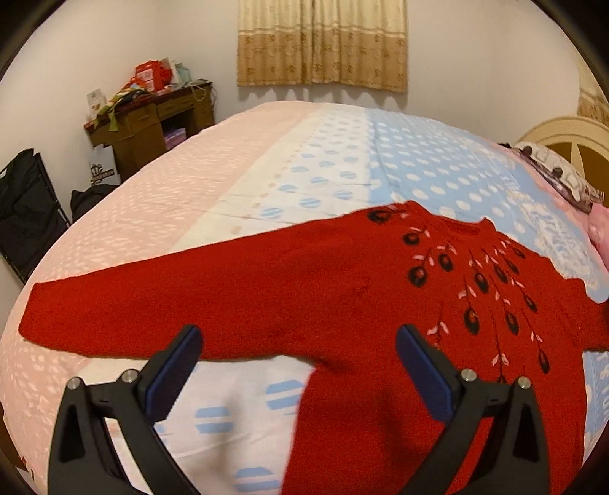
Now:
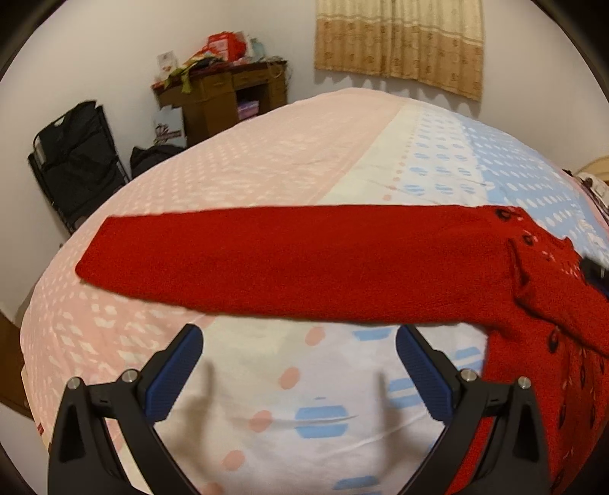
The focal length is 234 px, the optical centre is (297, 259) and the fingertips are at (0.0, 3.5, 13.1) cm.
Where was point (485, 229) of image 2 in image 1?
[342, 241]
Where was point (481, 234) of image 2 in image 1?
[333, 249]
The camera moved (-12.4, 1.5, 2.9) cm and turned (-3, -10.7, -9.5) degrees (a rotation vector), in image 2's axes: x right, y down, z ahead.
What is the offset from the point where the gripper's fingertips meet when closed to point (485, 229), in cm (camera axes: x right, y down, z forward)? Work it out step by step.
In image 1: (342, 241)
Lens distortion: too large to triangulate
Depth ≈ 19.3 cm
Right of the camera ≈ 20.6 cm
Down from the camera ≈ -3.3 cm
From the fingertips = (right, down, depth) − fingertips = (20.6, -3.3, 19.3) − (0.0, 3.5, 13.1) = (20.6, -6.8, 6.2) cm
Between the fingers? no
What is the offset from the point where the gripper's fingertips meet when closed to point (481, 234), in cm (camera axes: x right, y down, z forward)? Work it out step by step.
In image 1: (333, 249)
Lens distortion: too large to triangulate
Depth ≈ 18.8 cm
Right of the camera ≈ 19.3 cm
Down from the camera ≈ -2.6 cm
From the fingertips = (right, down, depth) − fingertips = (19.3, -2.6, 18.8) − (0.0, 3.5, 13.1) = (19.3, -6.1, 5.7) cm
Between the fingers? no
